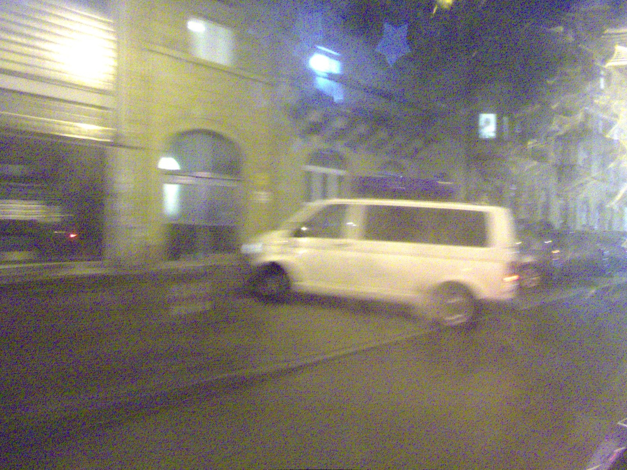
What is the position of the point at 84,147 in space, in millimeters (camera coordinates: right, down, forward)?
(-5436, -1989, 9262)

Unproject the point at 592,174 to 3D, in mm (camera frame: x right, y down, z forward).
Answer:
(21497, -4491, 29640)

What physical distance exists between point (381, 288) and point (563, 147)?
26.7 m

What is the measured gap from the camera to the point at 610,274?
13.4m

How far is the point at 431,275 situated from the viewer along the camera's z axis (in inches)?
240

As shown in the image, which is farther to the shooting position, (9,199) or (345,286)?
(9,199)

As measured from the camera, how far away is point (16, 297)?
21.2ft

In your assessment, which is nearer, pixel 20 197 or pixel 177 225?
pixel 20 197

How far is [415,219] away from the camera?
245 inches

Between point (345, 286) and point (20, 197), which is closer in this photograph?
point (345, 286)

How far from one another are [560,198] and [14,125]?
95.3 ft

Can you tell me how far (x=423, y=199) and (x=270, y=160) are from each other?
21.6 feet

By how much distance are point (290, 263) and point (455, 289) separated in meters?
2.72

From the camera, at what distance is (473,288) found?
6.00 metres

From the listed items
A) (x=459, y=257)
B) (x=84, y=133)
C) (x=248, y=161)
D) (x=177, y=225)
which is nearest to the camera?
(x=459, y=257)

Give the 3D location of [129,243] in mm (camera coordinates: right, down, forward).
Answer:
(-4492, 211, 9577)

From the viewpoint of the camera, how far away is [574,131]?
27275 millimetres

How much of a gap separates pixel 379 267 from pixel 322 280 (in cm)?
101

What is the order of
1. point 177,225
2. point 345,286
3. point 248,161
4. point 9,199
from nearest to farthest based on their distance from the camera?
1. point 345,286
2. point 9,199
3. point 177,225
4. point 248,161

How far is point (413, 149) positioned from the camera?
15.1m

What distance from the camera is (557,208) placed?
25.7 meters

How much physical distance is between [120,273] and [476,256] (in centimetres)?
652

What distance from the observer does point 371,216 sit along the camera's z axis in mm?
6488
